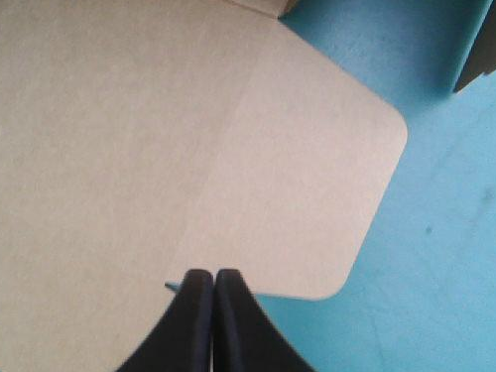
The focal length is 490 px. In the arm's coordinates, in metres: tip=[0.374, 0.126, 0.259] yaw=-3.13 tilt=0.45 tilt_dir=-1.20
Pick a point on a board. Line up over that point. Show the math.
Board: pixel (40, 140)
Going straight down, the gripper lands at: (257, 247)
Offset right in the image ≈ -0.143 m
Offset up in the image ≈ 0.065 m
Image right, in the arm's axes = (cos(yaw), sin(yaw)) = (cos(-3.13), sin(-3.13)) = (-1.000, -0.012)
Image up, in the arm's axes = (-sin(yaw), cos(yaw)) = (0.012, -1.000)
Move = offset right × image right + offset up × image up = -0.143 × (-1.000, -0.012) + 0.065 × (0.012, -1.000) = (0.144, -0.063) m
New position = tip + move = (0.374, 0.126) + (0.144, -0.063) = (0.518, 0.063) m
Length of the move = √(0.144² + (-0.063)²) = 0.157 m
Already lined up (within 0.02 m)? 0.157 ≥ 0.02, so no
